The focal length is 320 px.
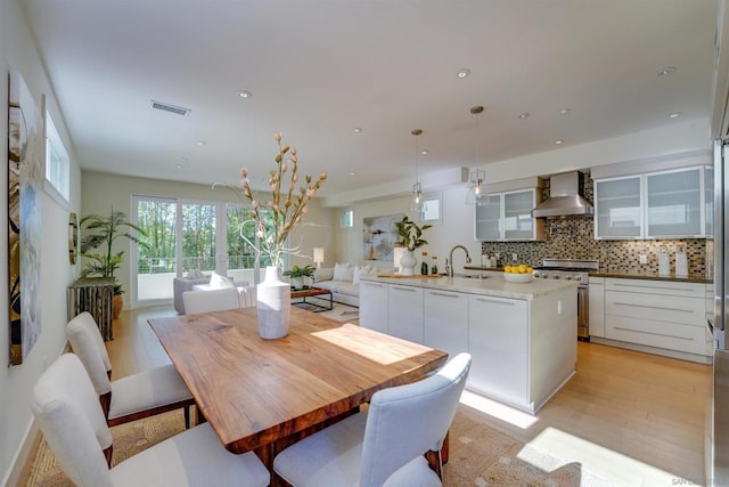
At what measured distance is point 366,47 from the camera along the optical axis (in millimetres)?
2236

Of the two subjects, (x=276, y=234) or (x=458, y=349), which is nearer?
(x=276, y=234)

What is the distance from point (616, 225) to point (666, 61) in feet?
7.68

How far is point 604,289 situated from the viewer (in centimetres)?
400

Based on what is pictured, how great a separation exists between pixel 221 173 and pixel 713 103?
641cm

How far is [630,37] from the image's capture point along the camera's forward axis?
2.13m

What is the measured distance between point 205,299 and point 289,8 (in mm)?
2173

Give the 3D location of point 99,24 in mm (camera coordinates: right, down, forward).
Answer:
(-1682, -1389, 2004)

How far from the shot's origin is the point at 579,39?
2150 millimetres

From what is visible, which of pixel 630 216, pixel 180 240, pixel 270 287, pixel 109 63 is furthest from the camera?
pixel 180 240

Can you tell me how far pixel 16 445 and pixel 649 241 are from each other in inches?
245

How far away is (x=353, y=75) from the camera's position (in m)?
2.61

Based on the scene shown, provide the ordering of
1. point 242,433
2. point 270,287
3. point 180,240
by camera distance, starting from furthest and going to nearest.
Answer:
point 180,240
point 270,287
point 242,433

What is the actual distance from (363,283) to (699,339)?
11.9 ft

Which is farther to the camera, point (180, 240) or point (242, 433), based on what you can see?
point (180, 240)

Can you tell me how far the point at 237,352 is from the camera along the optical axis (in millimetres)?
1488

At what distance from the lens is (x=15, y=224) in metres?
1.59

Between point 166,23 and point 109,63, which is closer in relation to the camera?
point 166,23

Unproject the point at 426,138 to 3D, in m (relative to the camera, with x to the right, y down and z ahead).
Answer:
(0.81, -1.36, 4.10)

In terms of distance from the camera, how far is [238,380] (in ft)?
3.88

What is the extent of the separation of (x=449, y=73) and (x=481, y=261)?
3949mm

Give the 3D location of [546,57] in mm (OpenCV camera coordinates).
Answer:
(1357, -1387, 2357)

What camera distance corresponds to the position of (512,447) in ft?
6.35
